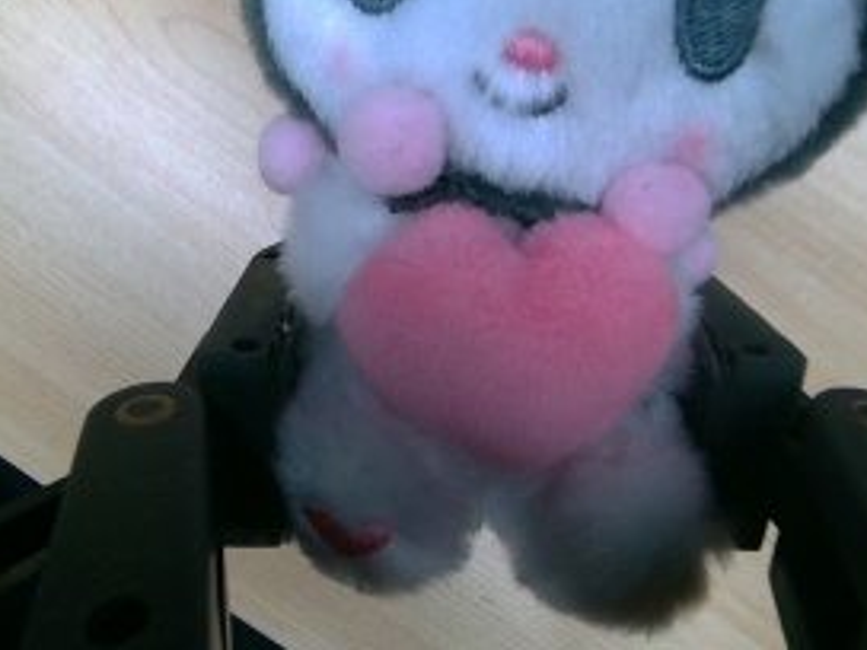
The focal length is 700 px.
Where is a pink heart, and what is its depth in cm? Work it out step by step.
Pixel: (508, 336)
Endpoints: (389, 241), (633, 404)
Apparent span = sqrt((633 - 389)^2 + (404 - 241)^2) = 293 px
True span: about 3.1 cm
Depth = focal length * true span / apparent span = 700 * 3.1 / 293 = 7.4 cm
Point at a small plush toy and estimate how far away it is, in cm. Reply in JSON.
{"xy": [568, 58], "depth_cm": 6.7}
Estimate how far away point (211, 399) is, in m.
0.077
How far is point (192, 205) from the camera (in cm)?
19.0
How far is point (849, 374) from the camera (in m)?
0.185
